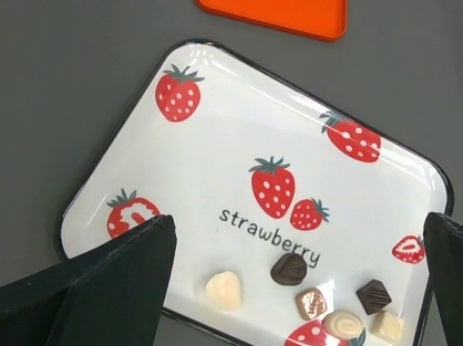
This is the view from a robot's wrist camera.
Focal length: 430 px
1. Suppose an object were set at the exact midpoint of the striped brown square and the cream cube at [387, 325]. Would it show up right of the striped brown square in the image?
yes
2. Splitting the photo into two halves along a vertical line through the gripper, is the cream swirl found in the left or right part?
right
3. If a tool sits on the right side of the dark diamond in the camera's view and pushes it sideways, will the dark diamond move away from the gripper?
no
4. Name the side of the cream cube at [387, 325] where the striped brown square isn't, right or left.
right
